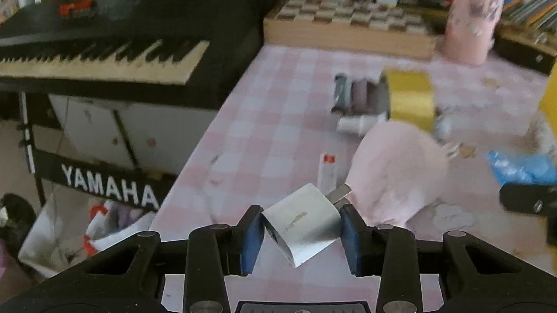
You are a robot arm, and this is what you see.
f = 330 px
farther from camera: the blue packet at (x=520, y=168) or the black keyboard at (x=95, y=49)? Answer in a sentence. Between the blue packet at (x=520, y=168) and the black keyboard at (x=95, y=49), the one lying at greater depth is the black keyboard.
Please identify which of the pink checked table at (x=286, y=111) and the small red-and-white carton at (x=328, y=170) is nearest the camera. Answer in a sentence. For the pink checked table at (x=286, y=111) versus the small red-and-white carton at (x=328, y=170), closer to the camera is the small red-and-white carton.
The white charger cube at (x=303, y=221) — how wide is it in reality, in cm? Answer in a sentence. The real-world width of the white charger cube at (x=303, y=221) is close to 2.9 cm.
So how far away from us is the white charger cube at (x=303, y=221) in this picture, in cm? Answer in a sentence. From the viewpoint of this photo, the white charger cube at (x=303, y=221) is 13.6 cm away.
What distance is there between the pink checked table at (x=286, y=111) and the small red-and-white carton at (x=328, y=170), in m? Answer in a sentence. The direct distance between the pink checked table at (x=286, y=111) and the small red-and-white carton at (x=328, y=170) works out to 0.111 m.
